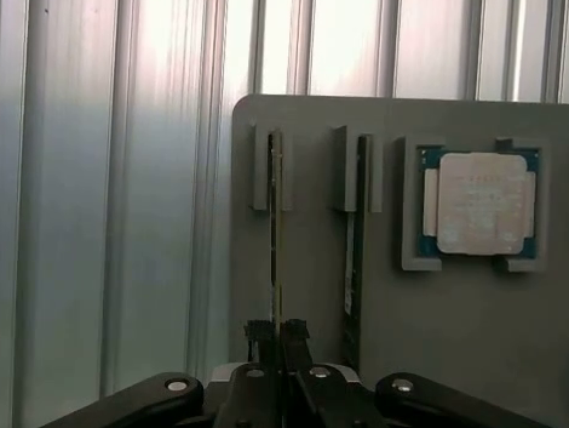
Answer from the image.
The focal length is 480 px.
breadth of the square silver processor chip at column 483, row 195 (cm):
4.0
